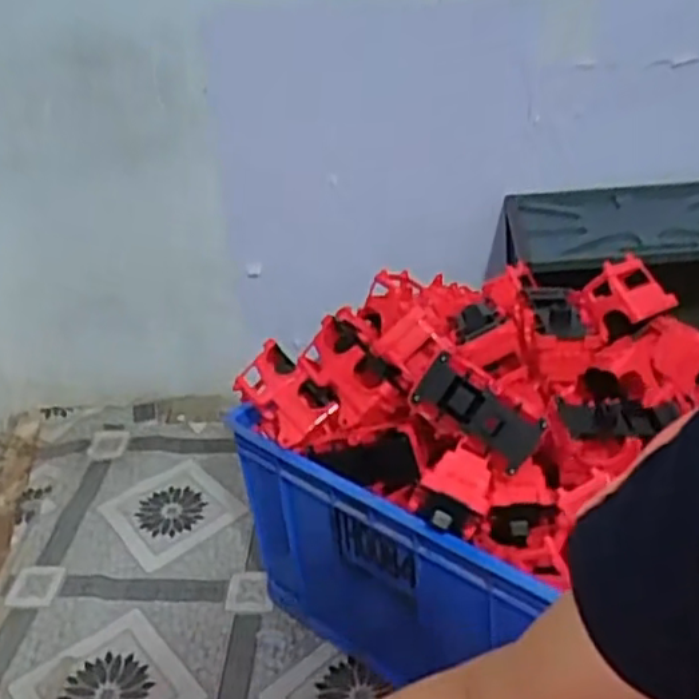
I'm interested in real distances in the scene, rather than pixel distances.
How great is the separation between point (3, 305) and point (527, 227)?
3.472ft

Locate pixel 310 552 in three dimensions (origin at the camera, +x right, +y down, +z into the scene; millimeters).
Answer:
(-56, 291, 1187)

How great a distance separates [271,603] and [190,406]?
1.916ft

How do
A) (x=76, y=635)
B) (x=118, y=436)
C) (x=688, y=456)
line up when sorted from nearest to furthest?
(x=688, y=456)
(x=76, y=635)
(x=118, y=436)

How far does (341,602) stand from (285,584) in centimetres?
14.6

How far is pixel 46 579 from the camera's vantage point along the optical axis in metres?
1.36

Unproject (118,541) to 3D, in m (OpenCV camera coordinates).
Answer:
(-0.403, 0.336, 1.440)

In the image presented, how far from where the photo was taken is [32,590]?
134.3 centimetres

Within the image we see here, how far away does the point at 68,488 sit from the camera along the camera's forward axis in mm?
1573

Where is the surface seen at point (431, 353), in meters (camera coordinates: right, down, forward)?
(0.106, 0.005, 1.068)

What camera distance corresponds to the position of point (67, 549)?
1419mm

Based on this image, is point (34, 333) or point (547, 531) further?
point (34, 333)

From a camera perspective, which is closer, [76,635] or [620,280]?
[620,280]

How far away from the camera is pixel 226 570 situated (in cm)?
140.5

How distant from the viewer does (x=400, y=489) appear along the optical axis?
1.08 meters

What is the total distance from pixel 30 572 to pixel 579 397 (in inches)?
37.03

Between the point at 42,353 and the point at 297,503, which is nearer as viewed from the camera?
the point at 297,503

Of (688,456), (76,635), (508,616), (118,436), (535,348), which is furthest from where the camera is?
(118,436)

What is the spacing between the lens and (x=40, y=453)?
167.5 centimetres

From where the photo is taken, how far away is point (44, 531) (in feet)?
4.82

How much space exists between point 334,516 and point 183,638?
1.209ft

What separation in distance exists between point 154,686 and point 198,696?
0.07m

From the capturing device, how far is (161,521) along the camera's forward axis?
58.68 inches
